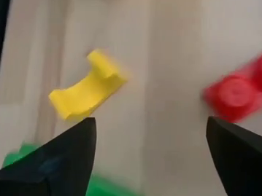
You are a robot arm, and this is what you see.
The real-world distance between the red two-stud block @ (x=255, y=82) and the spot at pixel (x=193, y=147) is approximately 69 millimetres.
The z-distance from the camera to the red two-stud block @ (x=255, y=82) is 153 millimetres.
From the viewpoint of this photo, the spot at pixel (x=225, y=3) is 197 millimetres away.
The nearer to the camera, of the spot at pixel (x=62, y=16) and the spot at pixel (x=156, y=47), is the spot at pixel (x=156, y=47).
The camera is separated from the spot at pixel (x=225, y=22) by 195 millimetres.
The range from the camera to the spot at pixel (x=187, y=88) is 198 millimetres.
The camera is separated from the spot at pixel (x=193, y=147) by 189 millimetres.
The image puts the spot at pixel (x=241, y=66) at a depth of 186 millimetres.
